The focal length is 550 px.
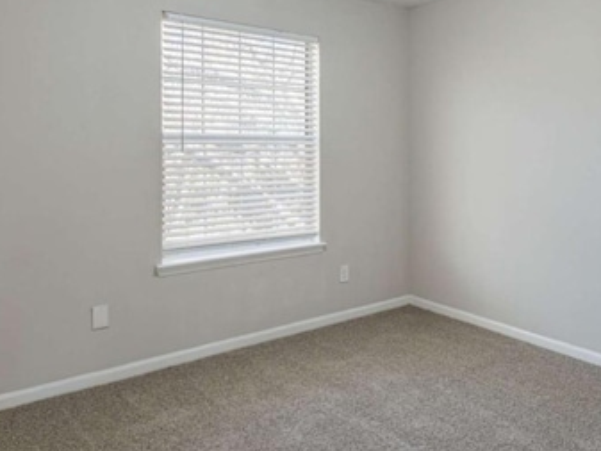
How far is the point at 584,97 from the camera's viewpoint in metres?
3.03

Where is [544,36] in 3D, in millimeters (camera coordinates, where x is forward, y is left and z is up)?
(3210, -1557, 1204)

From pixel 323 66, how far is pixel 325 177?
2.61ft

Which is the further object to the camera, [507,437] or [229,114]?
[229,114]

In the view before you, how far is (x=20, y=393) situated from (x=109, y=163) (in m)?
1.22

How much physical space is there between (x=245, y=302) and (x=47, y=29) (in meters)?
1.94

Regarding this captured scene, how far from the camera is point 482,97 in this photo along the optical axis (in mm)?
3705

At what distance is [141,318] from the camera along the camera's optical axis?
135 inches

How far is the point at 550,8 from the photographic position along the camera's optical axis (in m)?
3.15

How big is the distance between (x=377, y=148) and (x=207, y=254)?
1514 millimetres

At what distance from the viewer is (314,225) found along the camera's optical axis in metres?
4.03

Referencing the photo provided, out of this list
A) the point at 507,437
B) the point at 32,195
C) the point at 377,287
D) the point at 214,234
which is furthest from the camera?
the point at 377,287

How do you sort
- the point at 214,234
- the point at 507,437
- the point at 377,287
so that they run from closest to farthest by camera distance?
the point at 507,437 < the point at 214,234 < the point at 377,287

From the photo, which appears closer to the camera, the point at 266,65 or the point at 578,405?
the point at 578,405

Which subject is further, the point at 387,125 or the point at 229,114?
the point at 387,125

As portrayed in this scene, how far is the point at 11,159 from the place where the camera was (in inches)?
117

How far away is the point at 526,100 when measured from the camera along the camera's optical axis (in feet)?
11.1

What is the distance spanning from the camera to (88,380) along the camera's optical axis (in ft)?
10.8

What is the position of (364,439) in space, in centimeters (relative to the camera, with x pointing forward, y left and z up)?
(254, -30, -94)

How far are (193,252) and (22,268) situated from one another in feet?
2.98

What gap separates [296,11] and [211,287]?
6.33 feet

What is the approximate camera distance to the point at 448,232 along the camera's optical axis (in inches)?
162

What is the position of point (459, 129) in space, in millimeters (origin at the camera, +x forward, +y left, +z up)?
(3924, -1187, 717)
